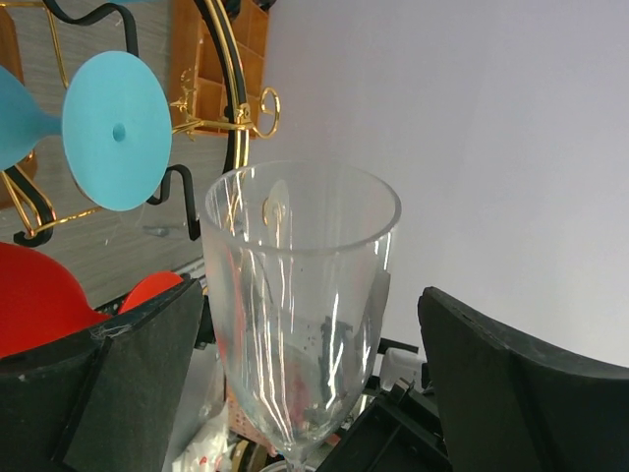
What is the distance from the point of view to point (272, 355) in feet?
0.415

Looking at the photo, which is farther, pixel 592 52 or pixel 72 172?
pixel 592 52

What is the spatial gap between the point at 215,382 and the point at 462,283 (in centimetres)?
67.5

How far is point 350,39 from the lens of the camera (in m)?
0.791

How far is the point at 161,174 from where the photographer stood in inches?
8.65

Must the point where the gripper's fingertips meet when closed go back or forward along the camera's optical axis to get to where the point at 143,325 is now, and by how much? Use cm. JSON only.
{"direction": "back", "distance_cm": 5.9}

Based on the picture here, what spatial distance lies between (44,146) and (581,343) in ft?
3.320

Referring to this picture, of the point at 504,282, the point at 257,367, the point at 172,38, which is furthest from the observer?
the point at 504,282

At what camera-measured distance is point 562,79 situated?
710mm

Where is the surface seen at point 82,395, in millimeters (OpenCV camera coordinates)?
(-38, 26, 62)

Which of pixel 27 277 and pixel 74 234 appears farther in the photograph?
pixel 74 234

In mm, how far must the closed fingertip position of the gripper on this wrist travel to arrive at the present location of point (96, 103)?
123

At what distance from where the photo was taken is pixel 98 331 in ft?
0.283

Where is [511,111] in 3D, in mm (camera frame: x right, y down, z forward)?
(384, -246, 745)

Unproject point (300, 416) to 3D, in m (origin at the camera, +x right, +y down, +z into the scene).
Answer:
(-0.005, 0.066, 0.142)

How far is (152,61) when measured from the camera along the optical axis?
57.5cm

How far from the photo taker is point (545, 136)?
739 mm

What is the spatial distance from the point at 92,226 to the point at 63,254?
0.182 ft

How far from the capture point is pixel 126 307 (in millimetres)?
204

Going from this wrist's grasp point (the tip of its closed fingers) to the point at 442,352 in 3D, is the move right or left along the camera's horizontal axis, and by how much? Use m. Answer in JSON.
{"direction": "right", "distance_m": 0.036}

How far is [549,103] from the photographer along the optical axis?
0.725m

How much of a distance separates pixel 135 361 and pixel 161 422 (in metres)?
0.026

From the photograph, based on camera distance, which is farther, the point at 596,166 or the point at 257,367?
the point at 596,166

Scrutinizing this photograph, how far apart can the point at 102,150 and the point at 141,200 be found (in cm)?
3.4

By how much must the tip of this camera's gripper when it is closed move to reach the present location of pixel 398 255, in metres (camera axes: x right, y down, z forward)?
(0.191, 0.022, 0.722)

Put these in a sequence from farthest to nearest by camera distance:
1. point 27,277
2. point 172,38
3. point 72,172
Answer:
point 172,38, point 27,277, point 72,172

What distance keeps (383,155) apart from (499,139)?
231 millimetres
